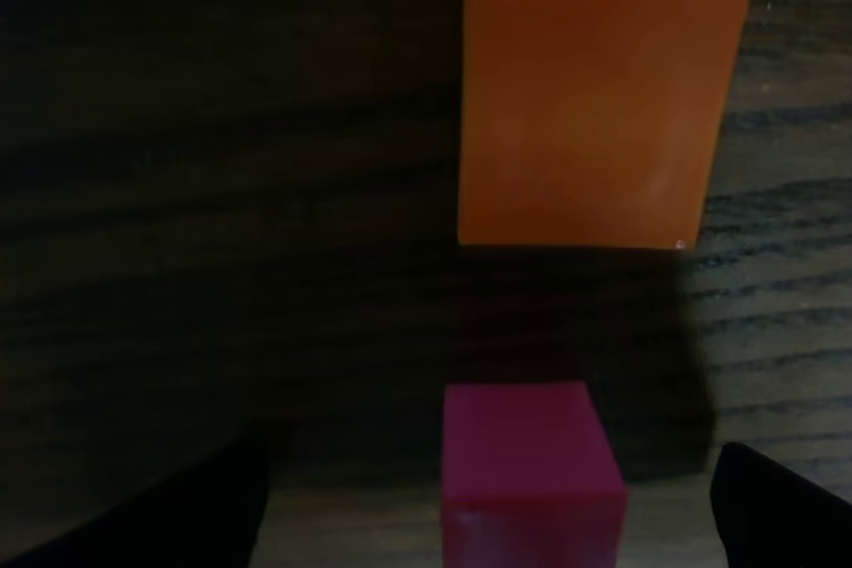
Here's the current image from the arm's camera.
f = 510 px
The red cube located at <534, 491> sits 3.1 centimetres from the gripper's fingertips.
